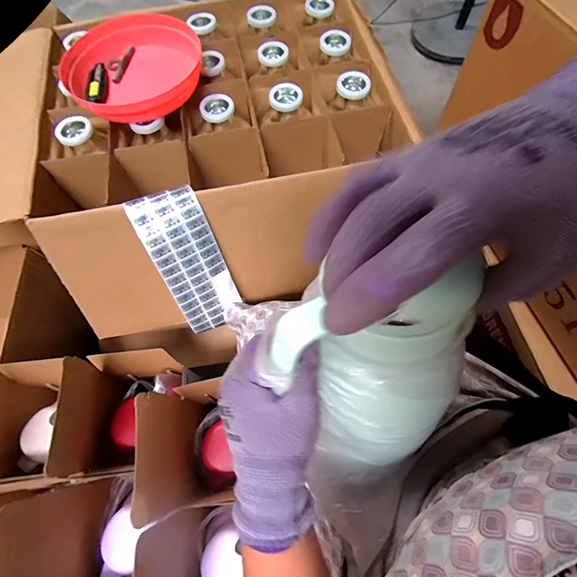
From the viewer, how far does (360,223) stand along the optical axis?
14.9 cm

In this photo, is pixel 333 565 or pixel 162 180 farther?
pixel 162 180

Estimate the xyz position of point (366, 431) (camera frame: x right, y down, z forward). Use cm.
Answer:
(5.6, 10.3, 24.2)

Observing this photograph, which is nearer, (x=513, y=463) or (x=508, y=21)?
(x=513, y=463)

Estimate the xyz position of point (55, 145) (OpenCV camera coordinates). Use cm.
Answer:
(-40.1, -24.5, 56.4)

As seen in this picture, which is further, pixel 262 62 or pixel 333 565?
pixel 262 62

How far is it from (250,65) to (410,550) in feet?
2.444

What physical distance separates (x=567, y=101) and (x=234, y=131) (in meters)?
0.491

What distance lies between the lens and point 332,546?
36.9cm

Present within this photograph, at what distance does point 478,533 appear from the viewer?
19.4 cm

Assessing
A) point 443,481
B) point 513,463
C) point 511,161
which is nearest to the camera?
point 511,161

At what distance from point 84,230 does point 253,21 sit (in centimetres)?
51.9

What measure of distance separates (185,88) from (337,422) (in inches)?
22.79

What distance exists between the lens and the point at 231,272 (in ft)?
1.802

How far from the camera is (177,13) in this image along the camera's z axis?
663mm

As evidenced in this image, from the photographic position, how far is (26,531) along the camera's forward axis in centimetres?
38.9

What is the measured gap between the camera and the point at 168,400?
0.486 metres

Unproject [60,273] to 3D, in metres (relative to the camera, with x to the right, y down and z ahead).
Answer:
(-0.354, -0.023, 0.510)

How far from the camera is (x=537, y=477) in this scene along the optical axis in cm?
20.3

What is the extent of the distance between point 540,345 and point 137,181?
0.745 metres

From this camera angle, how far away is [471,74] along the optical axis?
0.547 m

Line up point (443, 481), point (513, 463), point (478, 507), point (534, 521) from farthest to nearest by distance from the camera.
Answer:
point (443, 481) → point (513, 463) → point (478, 507) → point (534, 521)

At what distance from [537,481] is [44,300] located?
70.0 centimetres
